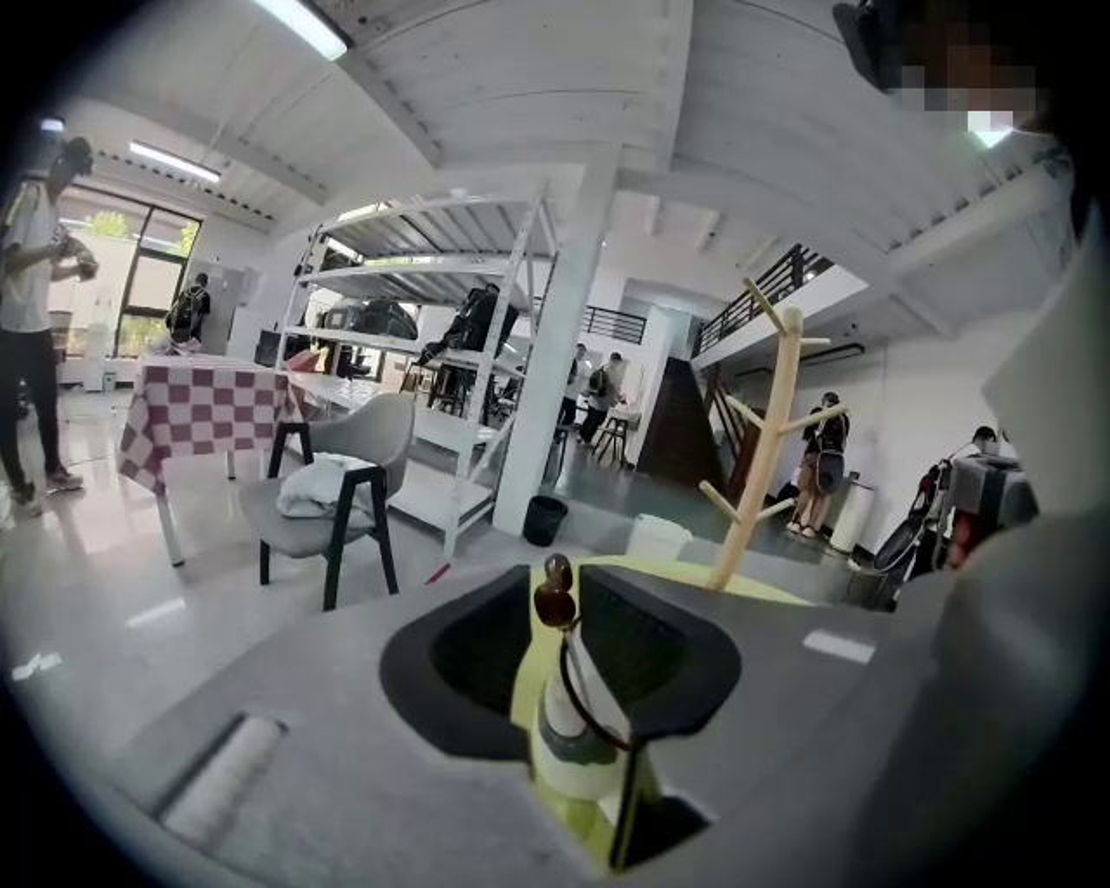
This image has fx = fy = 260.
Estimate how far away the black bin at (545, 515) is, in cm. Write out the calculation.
Actual size ≈ 33.5 cm
Edges: (530, 542), (552, 499)
Size in pixels = √((552 - 530)² + (542 - 499)²) = 48 px
Depth = focal length × actual size / size in pixels = 260 × 33.5 / 48 = 181.5 cm
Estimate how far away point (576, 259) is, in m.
1.517
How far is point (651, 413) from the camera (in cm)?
362.7
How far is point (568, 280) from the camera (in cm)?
153.8
